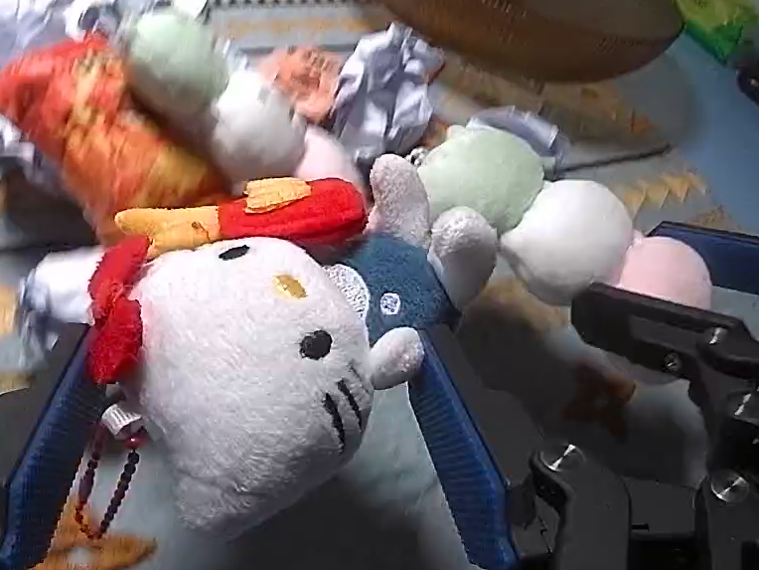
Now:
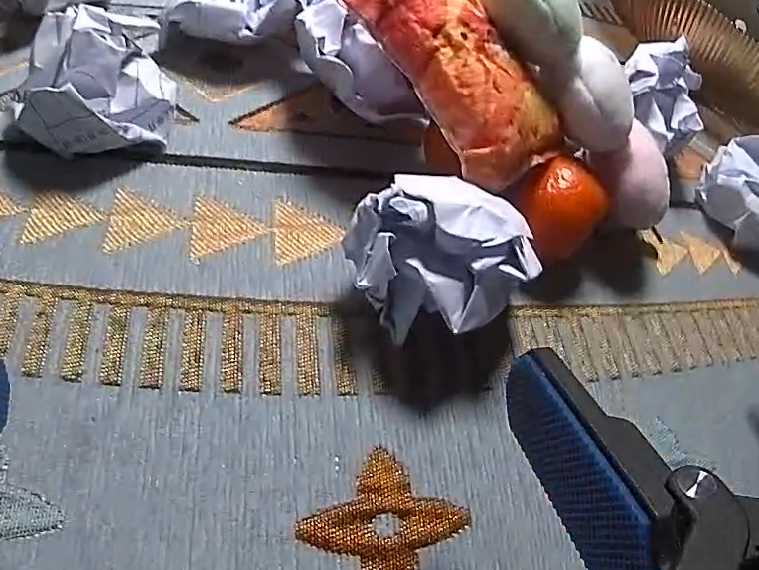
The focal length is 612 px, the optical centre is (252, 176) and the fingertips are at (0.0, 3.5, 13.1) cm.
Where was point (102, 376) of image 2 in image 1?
out of view
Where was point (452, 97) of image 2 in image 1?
[83, 180]
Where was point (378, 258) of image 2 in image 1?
[28, 337]
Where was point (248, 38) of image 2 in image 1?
out of view
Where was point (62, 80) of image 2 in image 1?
out of view
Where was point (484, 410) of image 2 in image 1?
[153, 451]
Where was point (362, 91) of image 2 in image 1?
[43, 171]
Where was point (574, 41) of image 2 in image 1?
[205, 94]
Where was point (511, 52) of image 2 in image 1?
[147, 115]
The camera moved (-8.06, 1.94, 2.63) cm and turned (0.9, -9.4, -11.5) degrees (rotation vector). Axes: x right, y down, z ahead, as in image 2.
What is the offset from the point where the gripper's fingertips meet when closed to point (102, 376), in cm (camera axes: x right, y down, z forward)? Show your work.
Match in image 1: out of view, so can't triangulate
Depth by eye: about 15.1 cm
Right of the camera: about -3.9 cm
Down from the camera: about 5.2 cm
Offset = (right, down, depth) - fingertips = (-3.9, 5.2, 15.1) - (0.0, 3.5, 13.1) = (-3.9, 1.7, 2.0) cm
Would the fingertips close on that exact spot? no
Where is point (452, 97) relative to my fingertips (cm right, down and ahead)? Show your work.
Match in image 1: (83, 180)
Lens distortion: small
With the camera's turn undone = (83, 180) rotated by (-0.9, 9.4, 11.5) degrees = (188, 166)
Parallax in x = 188 - 452 = -264 px
Pixels from centre = 188 - 252 = -64 px
Depth = (focal length * move right - pixels from centre * move ahead) / parallax = (612 * (-8.06) - (-64) * 2.63) / (-264) = (-4932.72 - (-168.32)) / (-264) = -4764.4 / (-264) = 18.0 cm
Right of the camera: about 6.1 cm
Down from the camera: about -2.4 cm
Offset = (right, down, depth) - fingertips = (6.1, -2.4, 18.0) - (0.0, 3.5, 13.1) = (6.1, -5.9, 4.9) cm
Would the fingertips close on that exact spot? no
